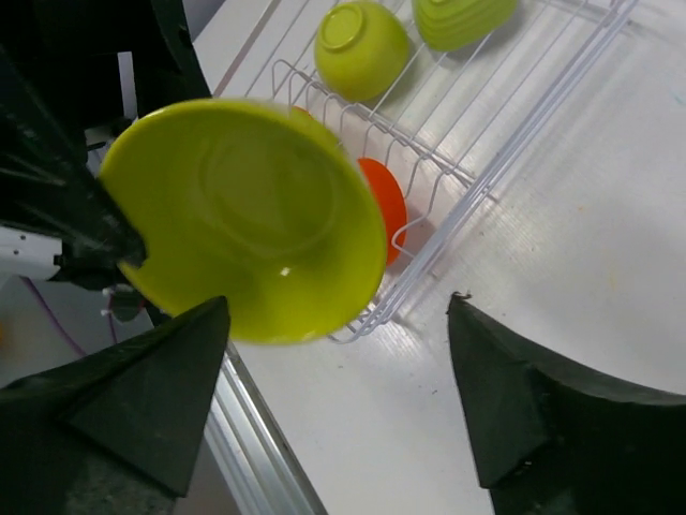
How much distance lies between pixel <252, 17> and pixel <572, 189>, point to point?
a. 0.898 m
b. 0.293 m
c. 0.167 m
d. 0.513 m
d.
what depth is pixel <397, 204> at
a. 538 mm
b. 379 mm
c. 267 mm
b.
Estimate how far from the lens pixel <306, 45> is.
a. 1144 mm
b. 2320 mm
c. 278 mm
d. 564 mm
d.
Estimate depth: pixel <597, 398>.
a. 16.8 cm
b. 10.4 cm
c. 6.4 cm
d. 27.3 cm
c.
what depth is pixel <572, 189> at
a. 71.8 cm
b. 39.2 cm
b.
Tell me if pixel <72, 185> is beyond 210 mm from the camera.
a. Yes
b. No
b.
